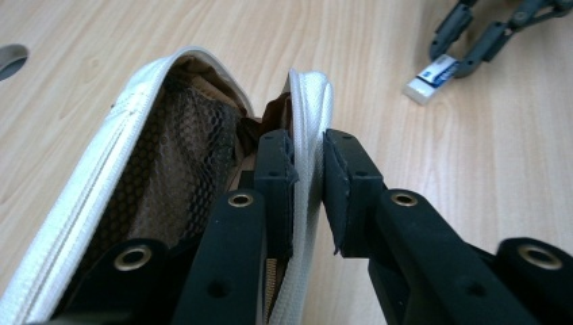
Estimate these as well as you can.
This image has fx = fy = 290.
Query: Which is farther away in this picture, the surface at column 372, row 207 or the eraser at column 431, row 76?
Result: The eraser at column 431, row 76
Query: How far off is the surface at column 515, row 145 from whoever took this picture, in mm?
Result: 197 millimetres
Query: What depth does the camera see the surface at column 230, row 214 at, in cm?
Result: 7 centimetres
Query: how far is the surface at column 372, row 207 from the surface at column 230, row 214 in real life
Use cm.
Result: 4 centimetres
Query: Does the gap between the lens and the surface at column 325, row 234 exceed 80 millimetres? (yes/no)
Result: Yes
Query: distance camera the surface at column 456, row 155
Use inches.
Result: 8 inches
